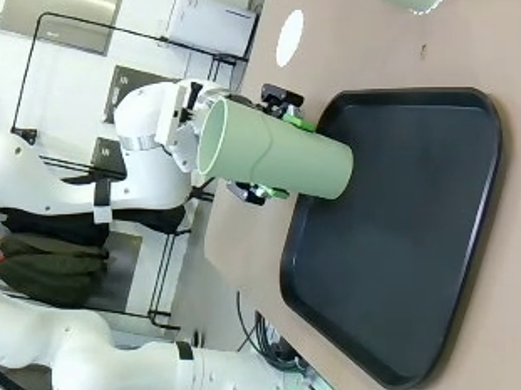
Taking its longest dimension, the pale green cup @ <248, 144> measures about 0.173 m.
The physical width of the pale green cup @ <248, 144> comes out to 0.071 m.
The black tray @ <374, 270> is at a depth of 0.578 m.
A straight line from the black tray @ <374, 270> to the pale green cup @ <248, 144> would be 0.182 m long.
